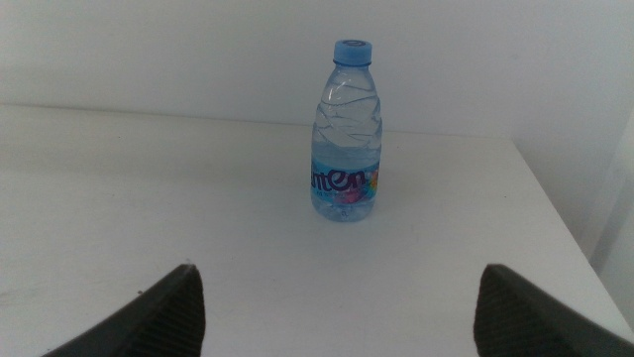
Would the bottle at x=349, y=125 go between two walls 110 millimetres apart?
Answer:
yes
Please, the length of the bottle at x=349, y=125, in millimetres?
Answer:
approx. 165 millimetres
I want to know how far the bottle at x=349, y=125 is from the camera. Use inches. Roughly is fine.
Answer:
approx. 15 inches
